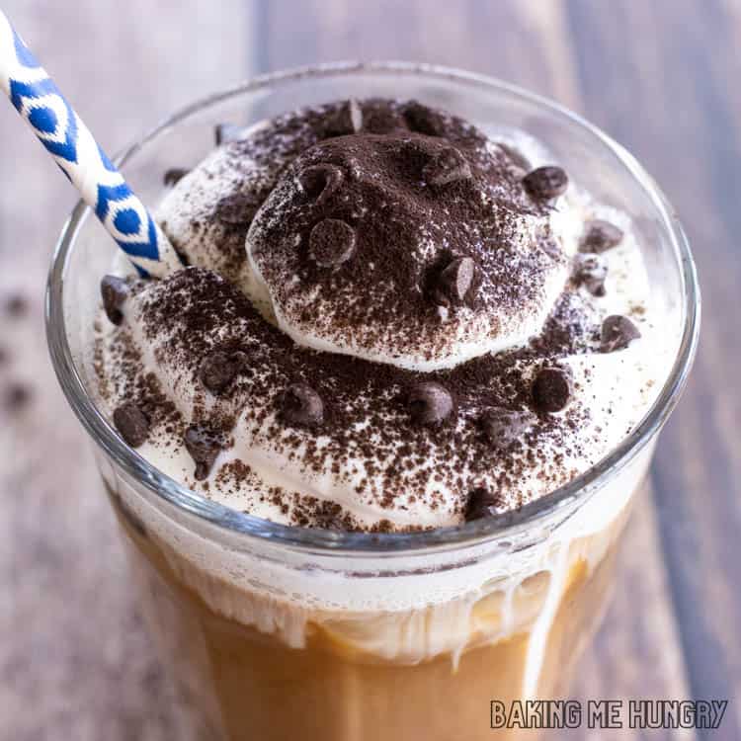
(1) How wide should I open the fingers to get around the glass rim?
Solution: 8 cm
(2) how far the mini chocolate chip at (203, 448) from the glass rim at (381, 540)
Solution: 3 cm
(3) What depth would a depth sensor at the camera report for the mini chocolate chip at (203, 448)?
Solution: 20 cm
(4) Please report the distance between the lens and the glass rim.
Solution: 19 cm
